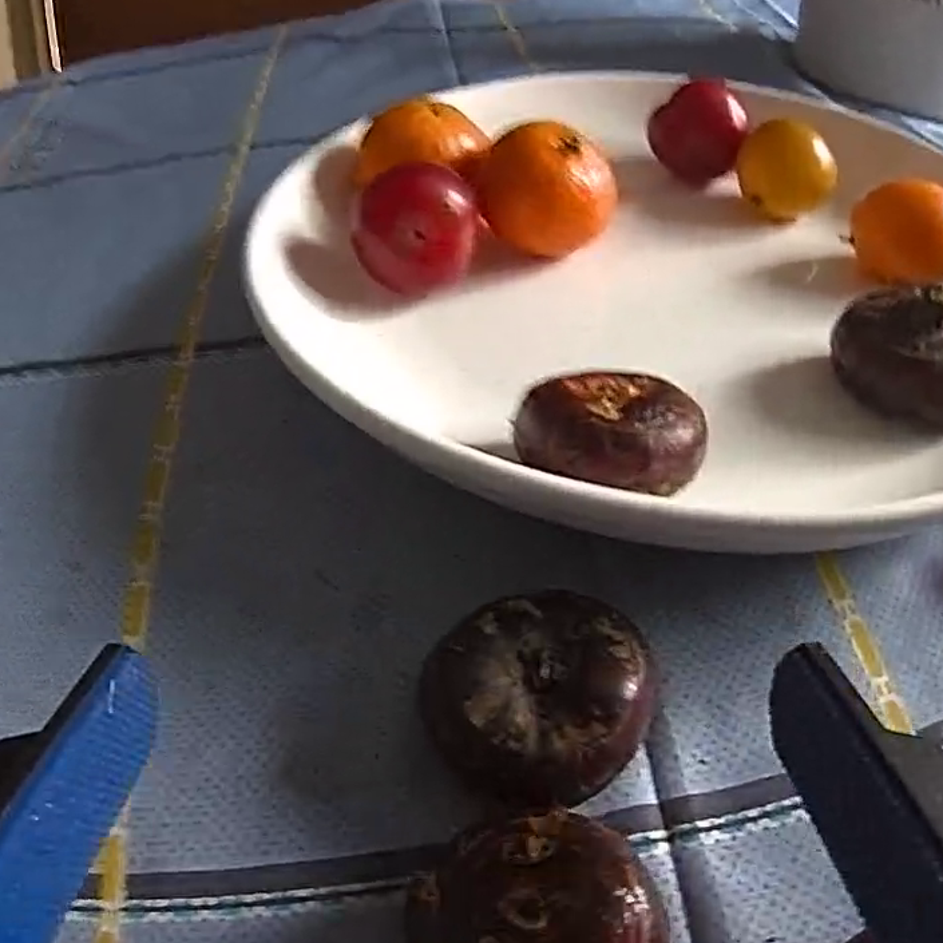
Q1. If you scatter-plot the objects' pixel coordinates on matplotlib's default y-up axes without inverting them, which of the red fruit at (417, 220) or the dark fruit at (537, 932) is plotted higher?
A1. the dark fruit

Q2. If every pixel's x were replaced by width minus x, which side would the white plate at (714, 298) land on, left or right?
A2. left

